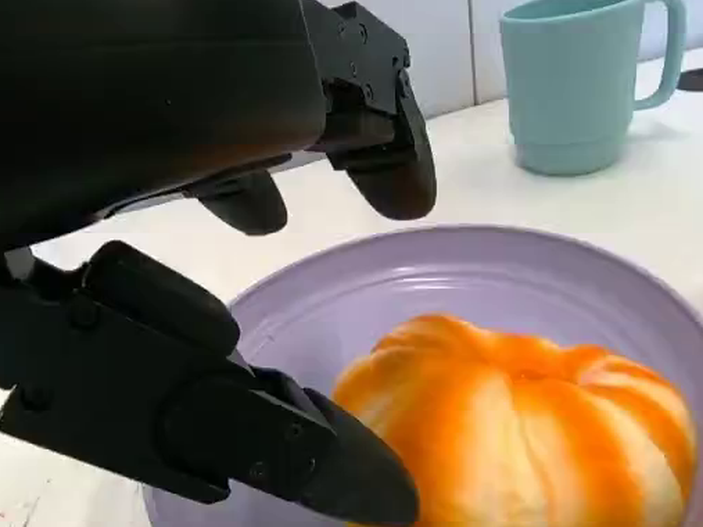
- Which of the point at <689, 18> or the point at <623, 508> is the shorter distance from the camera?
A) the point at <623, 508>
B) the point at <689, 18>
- A
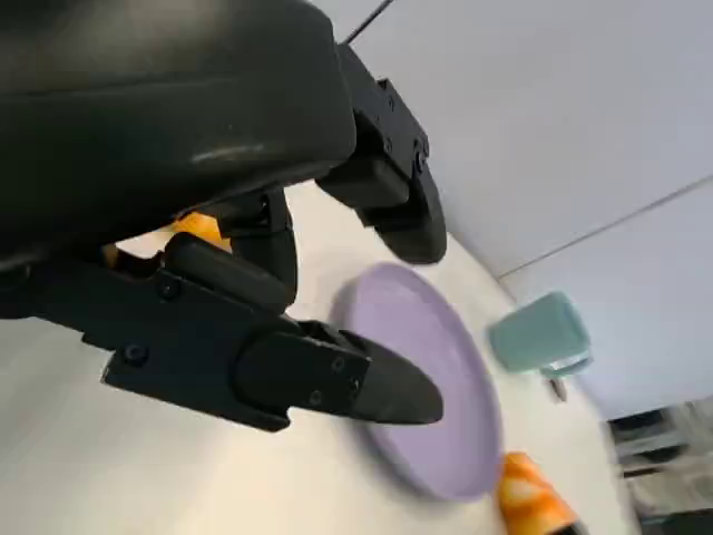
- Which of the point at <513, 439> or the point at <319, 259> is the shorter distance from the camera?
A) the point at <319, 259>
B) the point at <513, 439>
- A
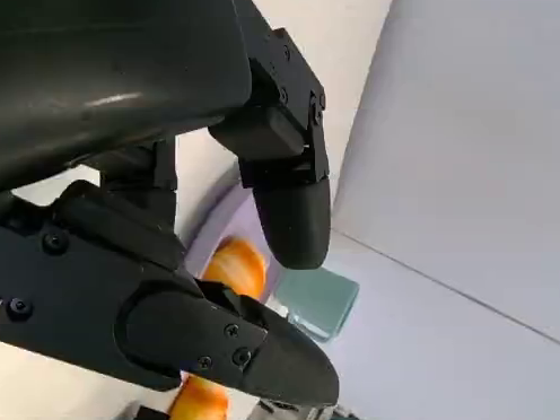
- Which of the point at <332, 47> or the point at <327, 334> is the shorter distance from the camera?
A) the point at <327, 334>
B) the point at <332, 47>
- B
